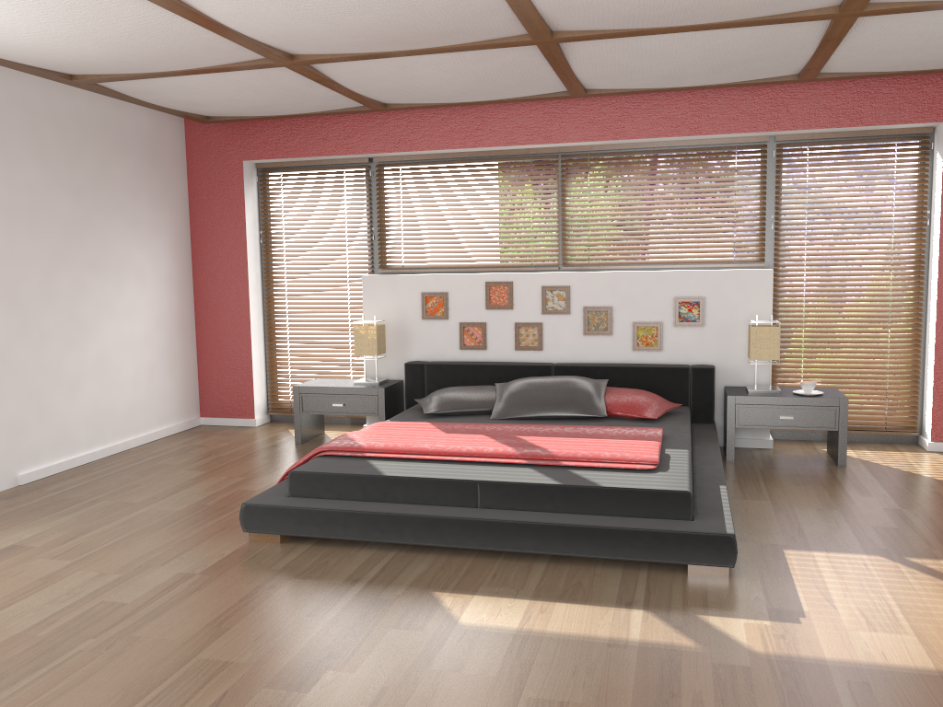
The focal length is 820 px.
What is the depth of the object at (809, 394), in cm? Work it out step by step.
Edge pixels: (792, 392), (823, 393)
Real span ~ 19.0 cm
Span in pixels = sqrt((823 - 792)**2 + (393 - 392)**2) = 31 px
Depth = focal length * real span / span in pixels = 820 * 19.0 / 31 = 502.6 cm
